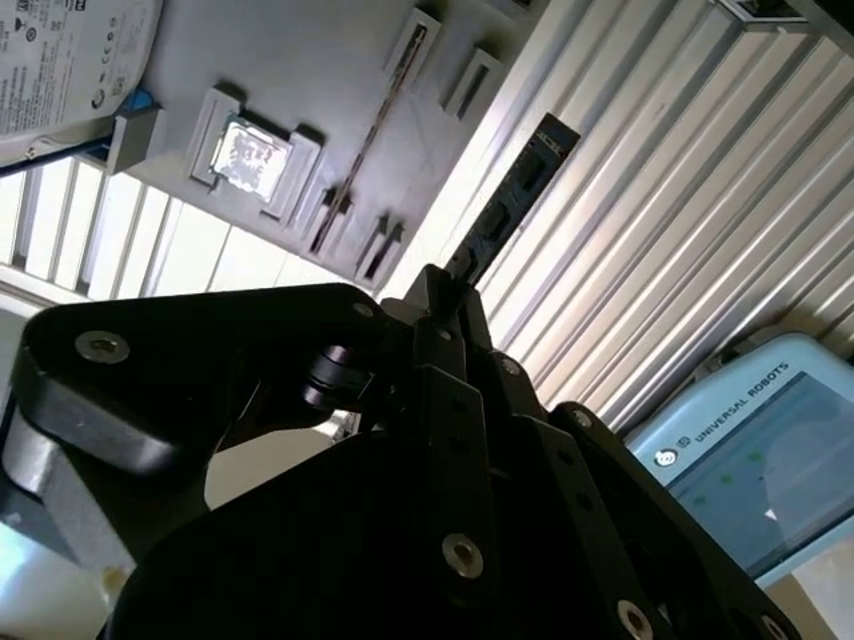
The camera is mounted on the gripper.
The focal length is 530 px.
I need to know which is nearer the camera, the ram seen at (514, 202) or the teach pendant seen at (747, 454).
The ram
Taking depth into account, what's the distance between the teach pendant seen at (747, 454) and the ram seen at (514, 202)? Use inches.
14.3in
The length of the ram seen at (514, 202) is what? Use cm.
4.7cm
